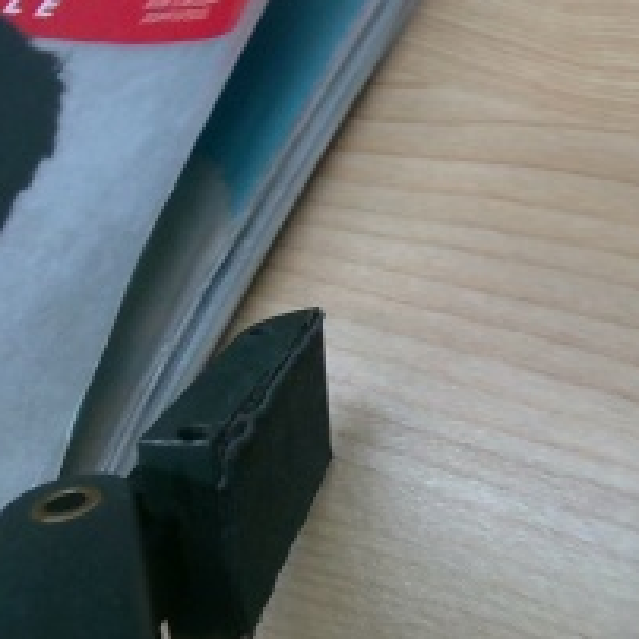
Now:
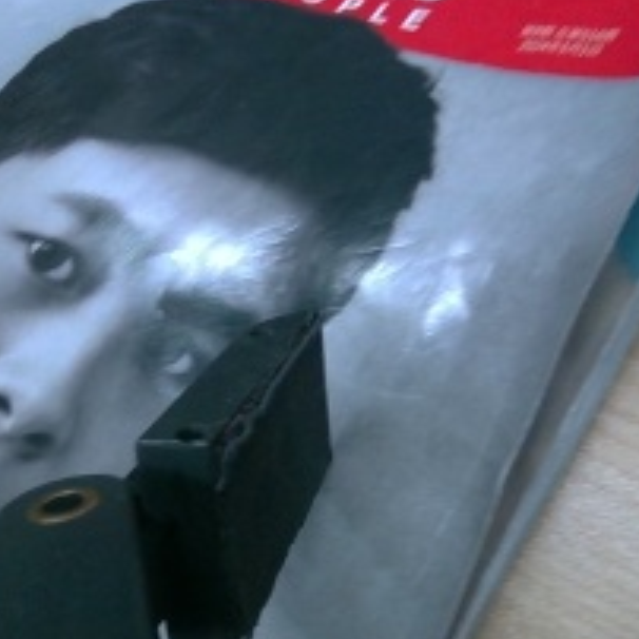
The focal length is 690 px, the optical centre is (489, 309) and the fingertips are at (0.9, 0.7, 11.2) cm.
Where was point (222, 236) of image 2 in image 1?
out of view
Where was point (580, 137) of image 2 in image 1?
[182, 96]
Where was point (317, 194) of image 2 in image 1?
out of view
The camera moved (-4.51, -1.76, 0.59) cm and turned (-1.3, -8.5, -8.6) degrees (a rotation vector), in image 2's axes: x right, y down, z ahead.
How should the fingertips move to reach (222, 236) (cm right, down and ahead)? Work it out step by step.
Same point in image 1: out of view, so can't triangulate
Estimated depth ≈ 12.9 cm
Right of the camera = (x − centre x) × depth / focal length = (222 − 489) × 12.9 / 690 = -5.0 cm
Down from the camera = (y − centre y) × depth / focal length = (236 − 309) × 12.9 / 690 = -1.4 cm
From the fingertips = (right, down, depth) − fingertips = (-5.0, -1.4, 12.9) − (0.9, 0.7, 11.2) = (-5.9, -2.1, 1.7) cm
Between the fingers? no
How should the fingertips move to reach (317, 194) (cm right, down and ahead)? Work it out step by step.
Same point in image 1: out of view, so can't triangulate
Estimated depth ≈ 13.2 cm
Right of the camera = (x − centre x) × depth / focal length = (317 − 489) × 13.2 / 690 = -3.3 cm
Down from the camera = (y − centre y) × depth / focal length = (194 − 309) × 13.2 / 690 = -2.2 cm
From the fingertips = (right, down, depth) − fingertips = (-3.3, -2.2, 13.2) − (0.9, 0.7, 11.2) = (-4.2, -2.9, 2.0) cm
Between the fingers? no
